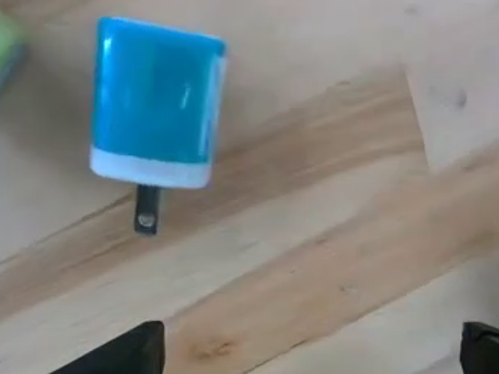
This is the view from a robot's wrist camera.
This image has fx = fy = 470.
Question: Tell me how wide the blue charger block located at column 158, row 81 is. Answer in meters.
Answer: 0.027 m

